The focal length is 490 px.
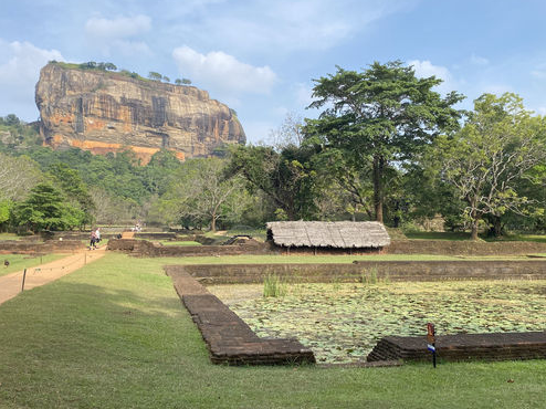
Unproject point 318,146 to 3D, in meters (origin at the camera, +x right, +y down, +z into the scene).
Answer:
(3.15, -3.99, 33.64)

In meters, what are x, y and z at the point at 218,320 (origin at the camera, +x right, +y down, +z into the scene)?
(-0.77, 1.63, 7.04)

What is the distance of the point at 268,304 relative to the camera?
419 inches

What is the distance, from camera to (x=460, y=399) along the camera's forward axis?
3966 mm

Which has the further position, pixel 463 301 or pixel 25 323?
pixel 463 301

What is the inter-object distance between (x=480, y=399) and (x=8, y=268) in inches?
520

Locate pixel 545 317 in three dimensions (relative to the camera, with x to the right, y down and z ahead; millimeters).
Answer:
(5068, 2104, 9143)

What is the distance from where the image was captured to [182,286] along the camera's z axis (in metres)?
10.9

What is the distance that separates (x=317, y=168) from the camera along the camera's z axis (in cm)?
3307

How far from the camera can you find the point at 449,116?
2960 centimetres

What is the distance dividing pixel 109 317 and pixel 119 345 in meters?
1.51

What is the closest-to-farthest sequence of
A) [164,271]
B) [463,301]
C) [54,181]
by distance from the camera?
[463,301] → [164,271] → [54,181]

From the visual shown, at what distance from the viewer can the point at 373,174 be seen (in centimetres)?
3436

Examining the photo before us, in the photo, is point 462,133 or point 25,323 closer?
point 25,323

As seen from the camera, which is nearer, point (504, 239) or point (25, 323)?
point (25, 323)

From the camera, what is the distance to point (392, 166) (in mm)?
32978

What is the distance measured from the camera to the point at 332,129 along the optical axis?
3058 centimetres

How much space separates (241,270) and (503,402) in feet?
38.7

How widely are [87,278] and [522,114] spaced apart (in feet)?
88.5

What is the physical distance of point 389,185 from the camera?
113ft

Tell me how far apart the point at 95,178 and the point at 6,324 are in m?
79.1

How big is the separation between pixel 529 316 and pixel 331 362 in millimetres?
5212

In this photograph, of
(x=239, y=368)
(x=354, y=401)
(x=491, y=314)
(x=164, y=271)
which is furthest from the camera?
(x=164, y=271)
